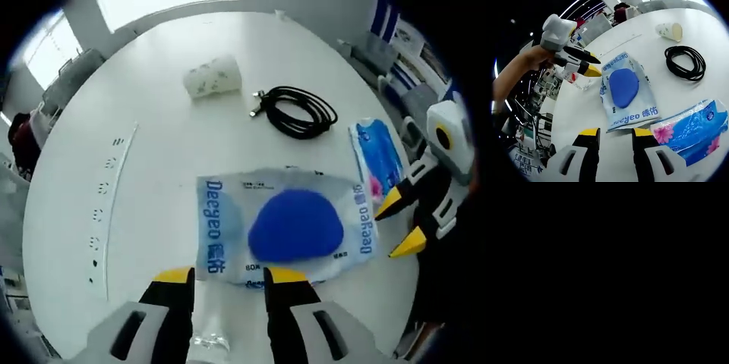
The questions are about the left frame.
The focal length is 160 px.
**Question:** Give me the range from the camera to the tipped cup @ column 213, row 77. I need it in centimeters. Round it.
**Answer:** 19 centimeters

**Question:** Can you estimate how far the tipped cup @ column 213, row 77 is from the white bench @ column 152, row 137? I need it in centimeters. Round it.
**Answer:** 13 centimeters

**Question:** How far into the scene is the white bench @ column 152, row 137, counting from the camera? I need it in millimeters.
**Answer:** 218 millimeters

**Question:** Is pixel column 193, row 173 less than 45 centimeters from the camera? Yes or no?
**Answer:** yes

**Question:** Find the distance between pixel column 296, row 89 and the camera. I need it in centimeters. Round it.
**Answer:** 24 centimeters

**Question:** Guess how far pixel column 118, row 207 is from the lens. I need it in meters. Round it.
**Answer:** 0.18 meters

